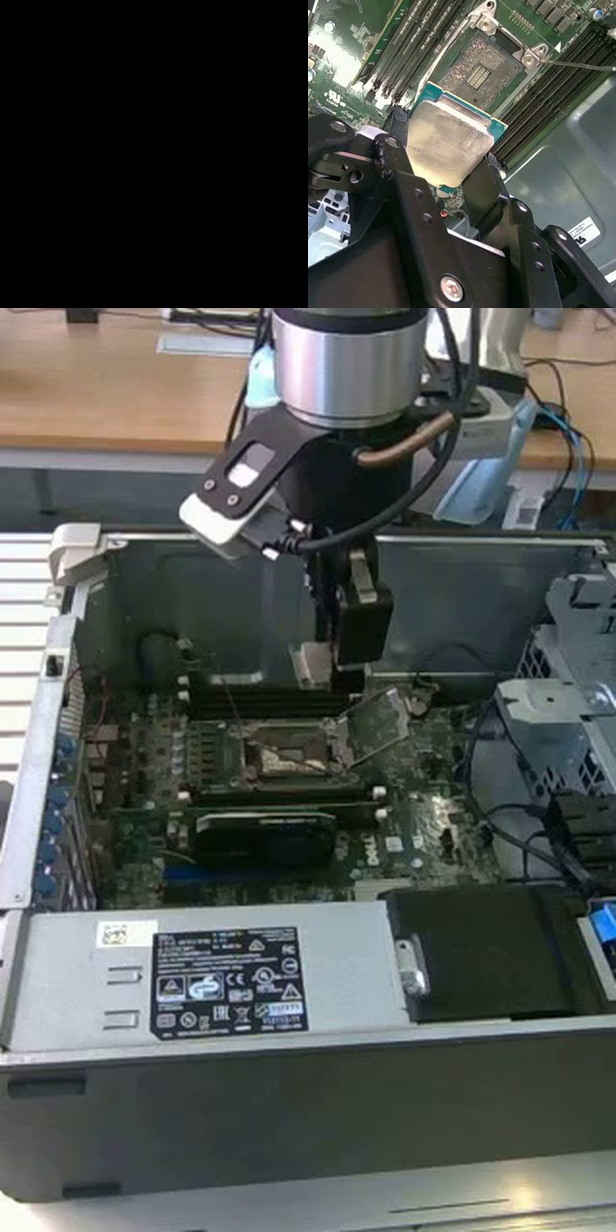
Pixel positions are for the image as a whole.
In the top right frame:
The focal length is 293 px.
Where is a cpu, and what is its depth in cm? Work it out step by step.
Position in the image: (449, 139)
Opposite edges: (408, 119), (480, 161)
Size in the image = sqrt((480 - 408)^2 + (161 - 119)^2) = 83 px
Physical size ≈ 4.2 cm
Distance = focal length * physical size / size in the image = 293 * 4.2 / 83 = 14.8 cm
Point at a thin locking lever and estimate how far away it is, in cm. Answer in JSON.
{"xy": [578, 65], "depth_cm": 23.5}
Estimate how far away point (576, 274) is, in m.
0.096
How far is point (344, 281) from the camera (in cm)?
5.9
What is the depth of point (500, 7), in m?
0.217
